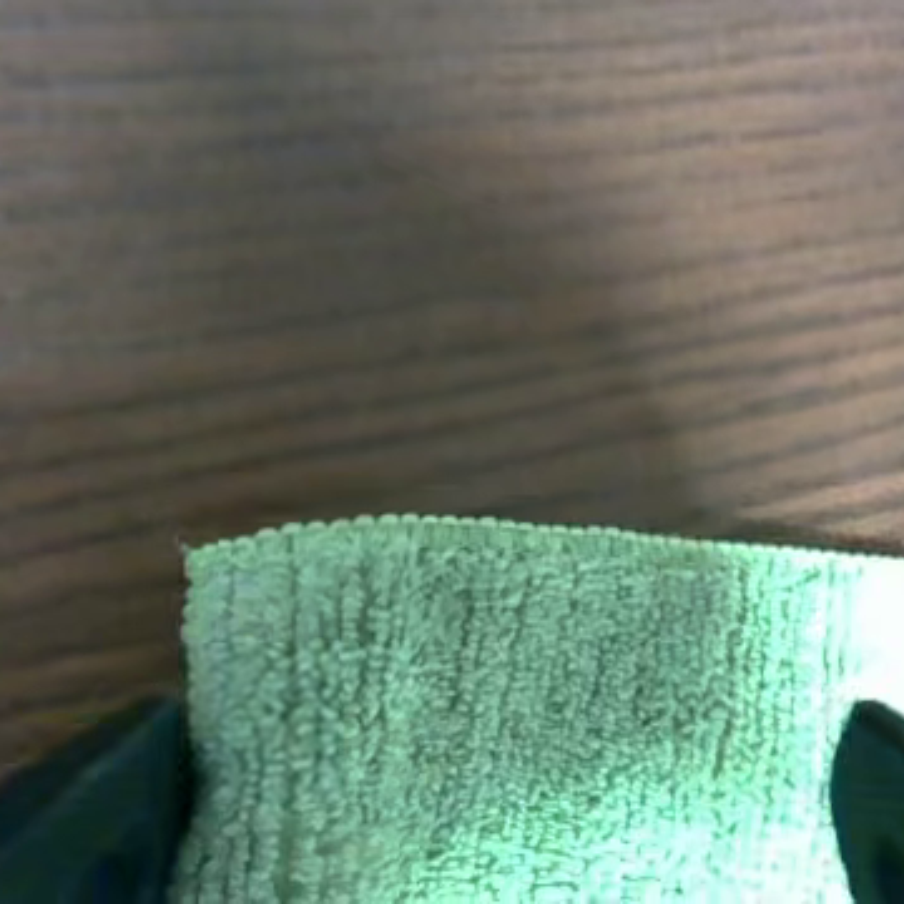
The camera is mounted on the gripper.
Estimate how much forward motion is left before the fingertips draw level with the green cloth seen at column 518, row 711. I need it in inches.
0.5 in
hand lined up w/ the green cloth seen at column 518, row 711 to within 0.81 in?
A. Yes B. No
A.
